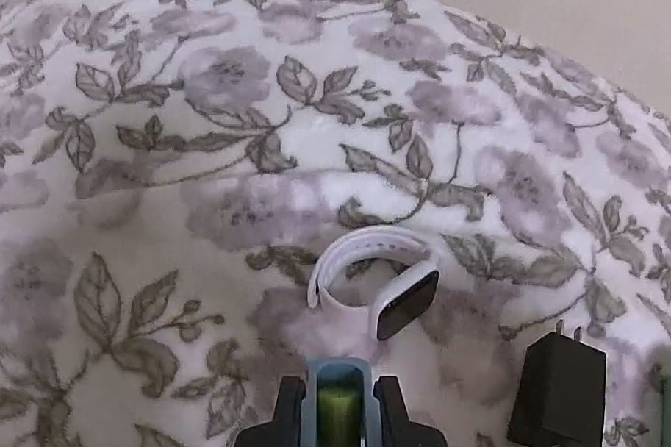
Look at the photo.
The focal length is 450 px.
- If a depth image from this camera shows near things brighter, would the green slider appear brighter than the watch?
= yes
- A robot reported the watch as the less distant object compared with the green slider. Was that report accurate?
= no
